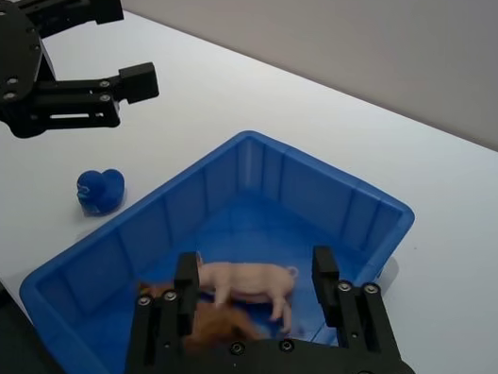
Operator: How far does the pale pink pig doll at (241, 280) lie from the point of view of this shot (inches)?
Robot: Around 11.5 in
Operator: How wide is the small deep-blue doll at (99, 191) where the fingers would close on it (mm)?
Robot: Around 46 mm
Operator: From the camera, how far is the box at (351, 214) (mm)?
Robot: Around 331 mm
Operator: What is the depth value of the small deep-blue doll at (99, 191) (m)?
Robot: Around 0.367 m
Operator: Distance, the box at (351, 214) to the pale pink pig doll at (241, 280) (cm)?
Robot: Around 11.5 cm
